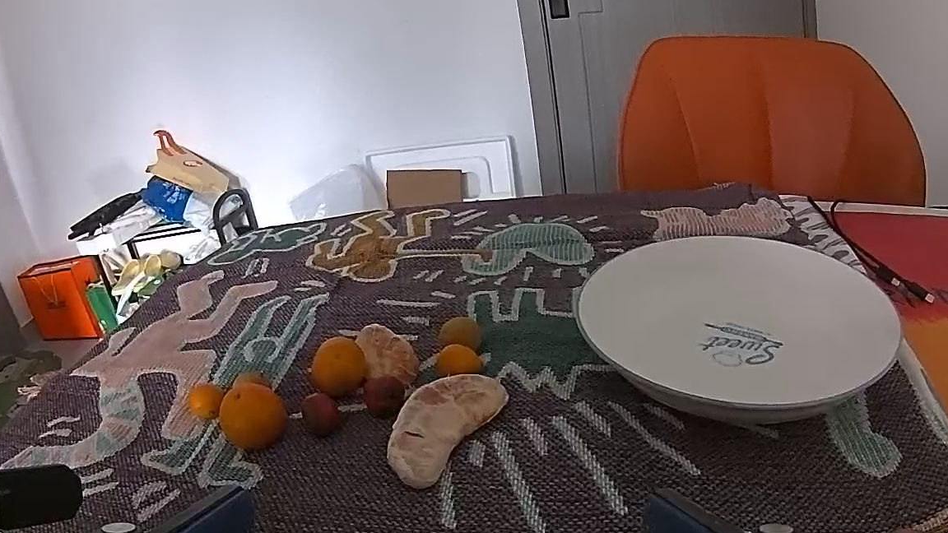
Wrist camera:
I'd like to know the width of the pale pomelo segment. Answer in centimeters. ~4.2 centimeters
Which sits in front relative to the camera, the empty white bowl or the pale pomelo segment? the pale pomelo segment
